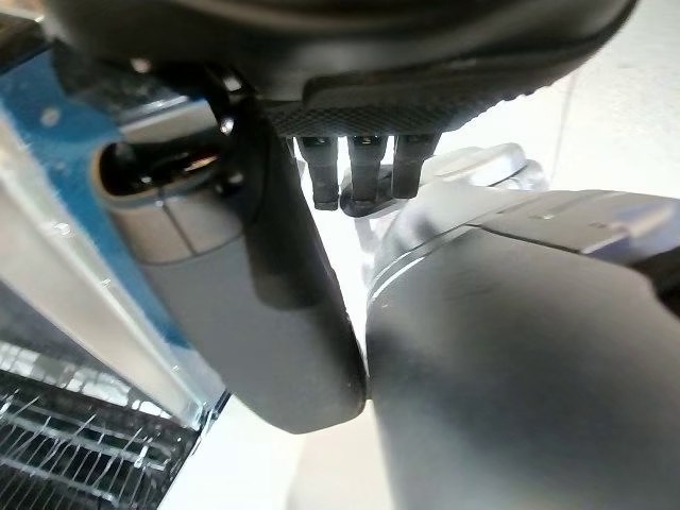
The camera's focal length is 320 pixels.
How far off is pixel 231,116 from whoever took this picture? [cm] It's about 5.1 cm away.
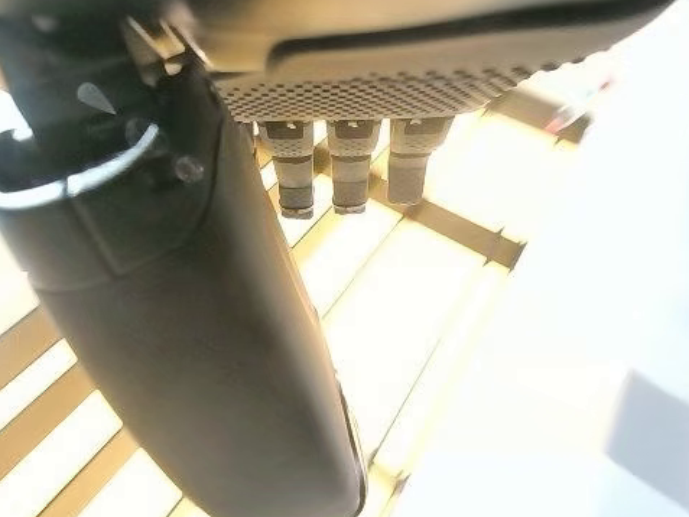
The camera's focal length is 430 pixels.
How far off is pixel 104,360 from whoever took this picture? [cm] It's about 6.1 cm away.
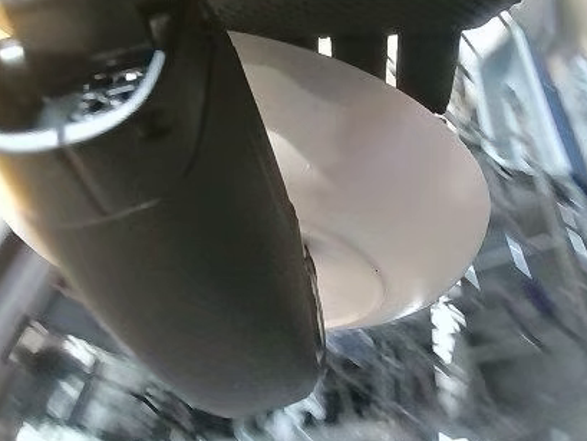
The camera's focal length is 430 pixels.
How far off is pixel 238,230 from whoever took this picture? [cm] It's about 6.7 cm away.
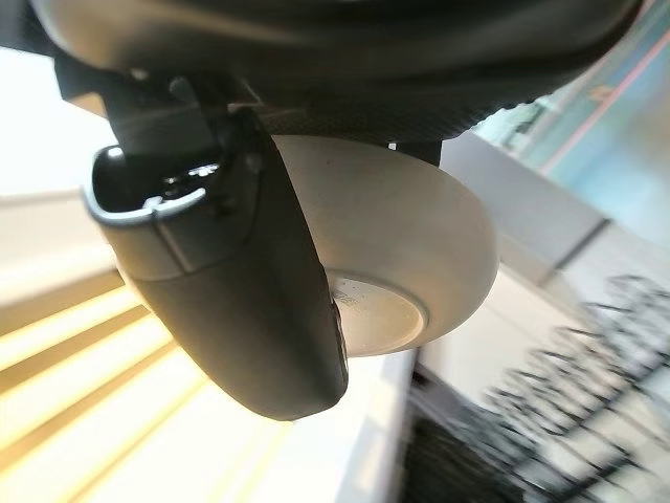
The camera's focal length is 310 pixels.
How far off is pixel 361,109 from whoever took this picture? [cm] It's about 6.3 cm away.
